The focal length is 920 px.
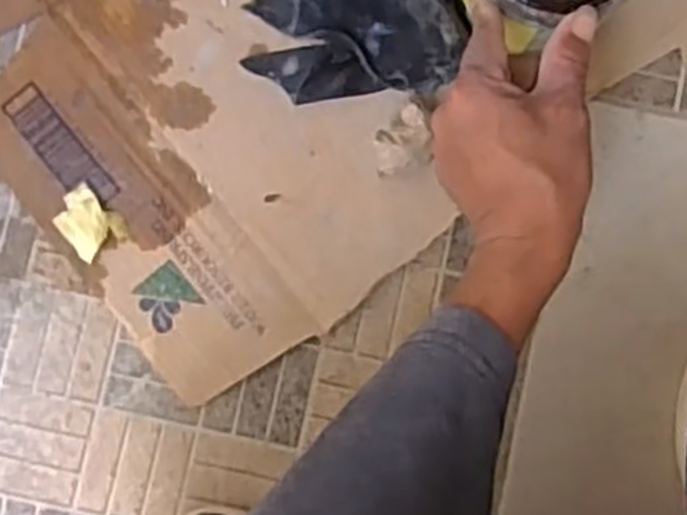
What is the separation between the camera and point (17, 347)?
0.647 meters

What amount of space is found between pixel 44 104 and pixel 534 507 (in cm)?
41.9

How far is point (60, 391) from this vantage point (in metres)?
0.645

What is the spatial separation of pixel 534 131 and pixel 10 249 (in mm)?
379

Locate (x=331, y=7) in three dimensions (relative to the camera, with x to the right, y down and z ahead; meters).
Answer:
(-0.008, -0.168, 0.607)

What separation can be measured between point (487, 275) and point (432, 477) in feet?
0.304

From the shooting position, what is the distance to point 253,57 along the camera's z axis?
61.2 centimetres

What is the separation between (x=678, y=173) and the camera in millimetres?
597

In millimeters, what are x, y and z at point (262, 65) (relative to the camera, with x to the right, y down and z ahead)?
(-53, -129, 610)

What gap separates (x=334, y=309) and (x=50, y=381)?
0.639ft

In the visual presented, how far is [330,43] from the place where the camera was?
60.4cm

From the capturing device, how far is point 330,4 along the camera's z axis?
606 mm

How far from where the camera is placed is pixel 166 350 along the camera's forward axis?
634 millimetres

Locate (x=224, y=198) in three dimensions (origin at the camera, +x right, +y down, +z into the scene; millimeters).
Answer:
(-78, -41, 625)

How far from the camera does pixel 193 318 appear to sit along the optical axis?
2.069ft

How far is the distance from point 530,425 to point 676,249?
15.1 centimetres

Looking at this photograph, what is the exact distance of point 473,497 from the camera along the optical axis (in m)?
0.400

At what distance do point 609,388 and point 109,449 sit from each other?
0.330m
